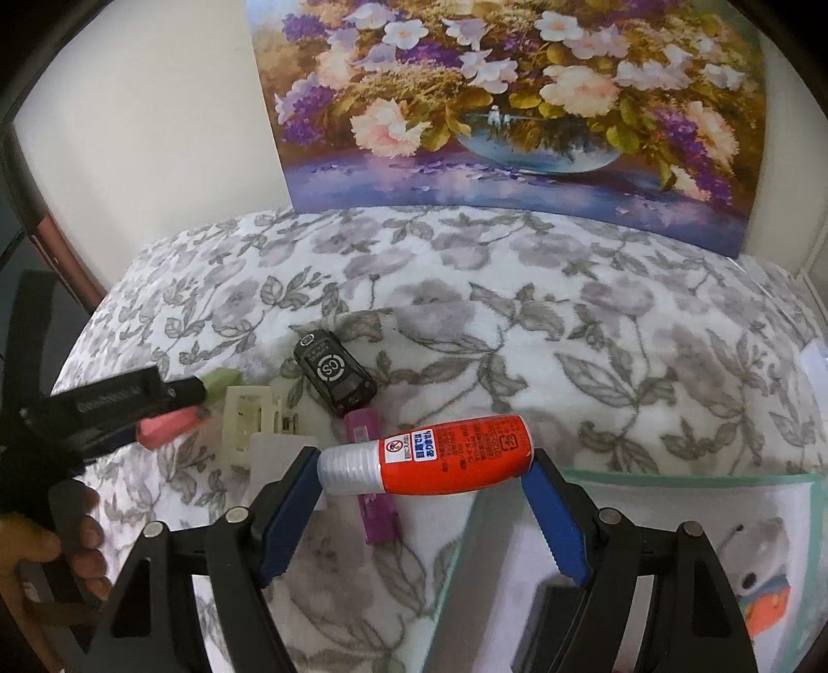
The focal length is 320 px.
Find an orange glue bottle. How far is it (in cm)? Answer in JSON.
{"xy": [458, 456], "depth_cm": 10.1}
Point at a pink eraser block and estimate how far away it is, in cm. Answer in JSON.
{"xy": [156, 430], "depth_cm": 16.4}
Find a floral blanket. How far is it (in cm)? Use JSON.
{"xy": [642, 351], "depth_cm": 19.1}
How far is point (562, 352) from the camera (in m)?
0.200
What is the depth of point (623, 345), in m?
0.196
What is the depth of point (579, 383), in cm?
18.7
